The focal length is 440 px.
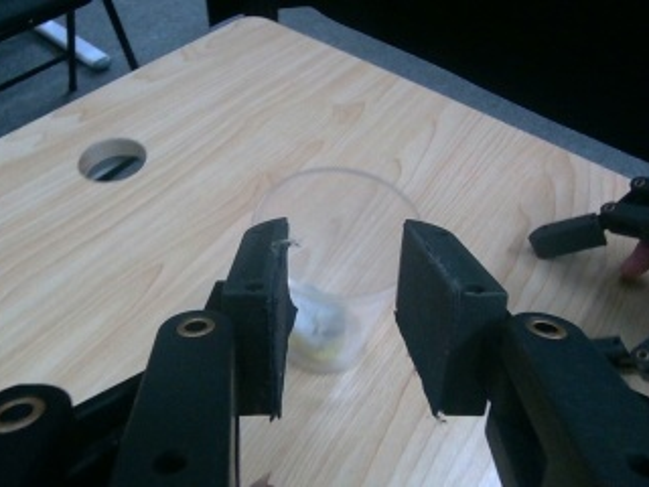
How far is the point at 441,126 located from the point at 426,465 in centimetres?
27.2

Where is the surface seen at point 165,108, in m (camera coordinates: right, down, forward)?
(-0.135, -0.114, 0.366)

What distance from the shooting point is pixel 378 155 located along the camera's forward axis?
0.353 metres

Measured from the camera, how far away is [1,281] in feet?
0.833

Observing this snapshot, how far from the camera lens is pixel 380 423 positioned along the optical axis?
0.739ft

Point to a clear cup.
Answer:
[335,270]

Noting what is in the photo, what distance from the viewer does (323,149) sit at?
1.152 ft

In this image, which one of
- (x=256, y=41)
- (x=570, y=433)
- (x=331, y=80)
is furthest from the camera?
(x=256, y=41)

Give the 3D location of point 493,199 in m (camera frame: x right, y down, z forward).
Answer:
(0.126, -0.033, 0.333)

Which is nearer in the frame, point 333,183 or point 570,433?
point 570,433

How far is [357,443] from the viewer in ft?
0.716

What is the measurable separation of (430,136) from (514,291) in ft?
0.500

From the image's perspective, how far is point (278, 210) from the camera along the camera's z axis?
7.94 inches

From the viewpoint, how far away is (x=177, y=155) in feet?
1.091

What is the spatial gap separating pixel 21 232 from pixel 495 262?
1.024 ft

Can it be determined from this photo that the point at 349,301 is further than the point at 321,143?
No

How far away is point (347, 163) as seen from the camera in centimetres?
34.4

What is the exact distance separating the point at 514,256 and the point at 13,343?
1.012ft
